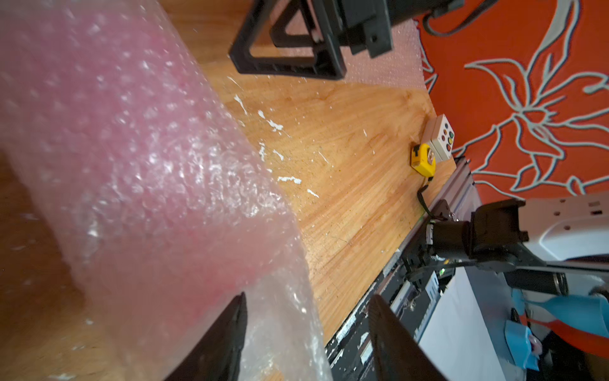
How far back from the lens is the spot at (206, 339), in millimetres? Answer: about 69 millimetres
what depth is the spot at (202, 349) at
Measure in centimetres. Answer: about 7 centimetres
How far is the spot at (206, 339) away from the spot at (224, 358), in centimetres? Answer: about 1 centimetre
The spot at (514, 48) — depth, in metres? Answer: about 0.45 metres
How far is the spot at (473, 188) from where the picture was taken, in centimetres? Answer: about 58 centimetres
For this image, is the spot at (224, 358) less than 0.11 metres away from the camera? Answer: yes
